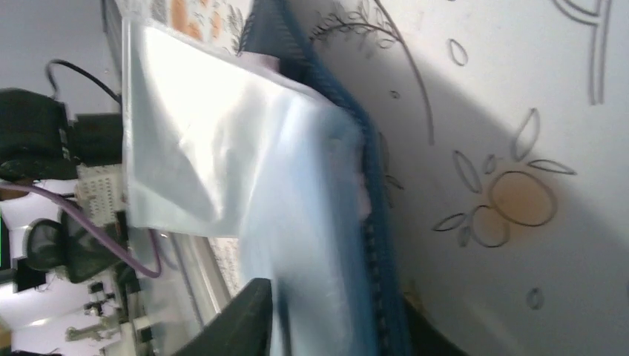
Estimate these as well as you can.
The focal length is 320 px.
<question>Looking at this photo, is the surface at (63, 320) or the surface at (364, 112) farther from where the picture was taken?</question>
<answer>surface at (63, 320)</answer>
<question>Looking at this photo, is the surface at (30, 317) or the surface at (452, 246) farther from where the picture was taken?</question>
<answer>surface at (30, 317)</answer>
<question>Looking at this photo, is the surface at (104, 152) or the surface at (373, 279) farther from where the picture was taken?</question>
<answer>surface at (104, 152)</answer>
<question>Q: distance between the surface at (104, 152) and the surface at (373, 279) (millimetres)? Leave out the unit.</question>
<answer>382</answer>
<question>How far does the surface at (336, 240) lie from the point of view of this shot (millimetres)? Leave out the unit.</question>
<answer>79</answer>
